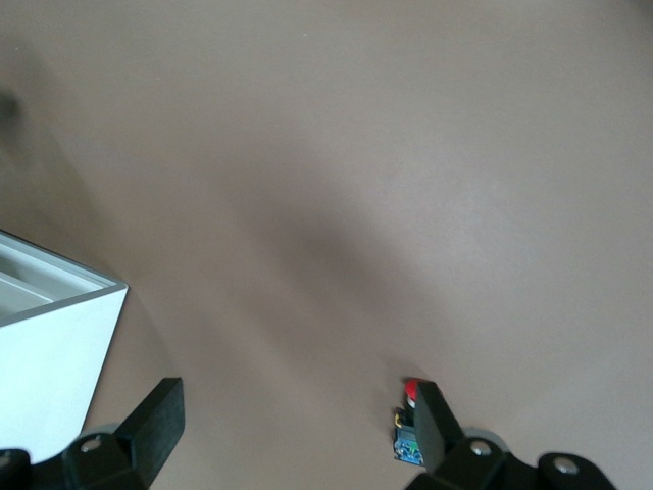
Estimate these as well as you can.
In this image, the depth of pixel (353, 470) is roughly 43 centimetres.
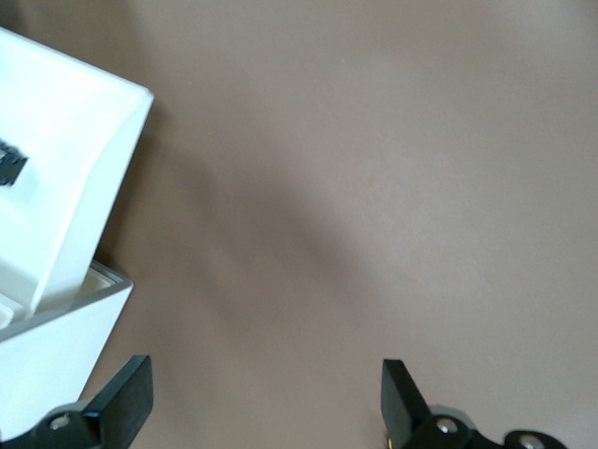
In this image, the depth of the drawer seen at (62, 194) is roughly 37 centimetres.
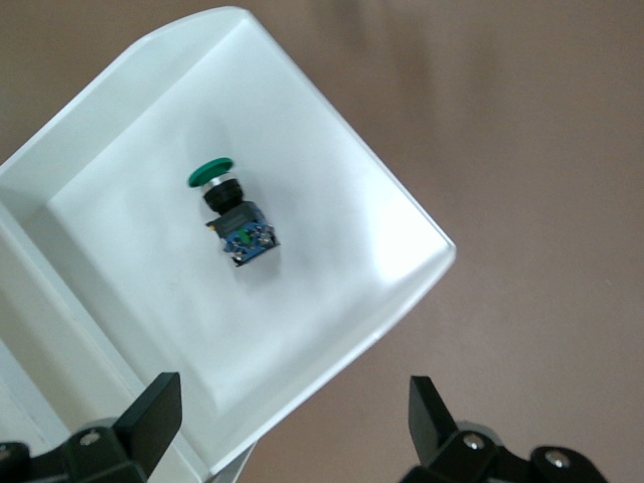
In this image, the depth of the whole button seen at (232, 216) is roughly 29 centimetres.
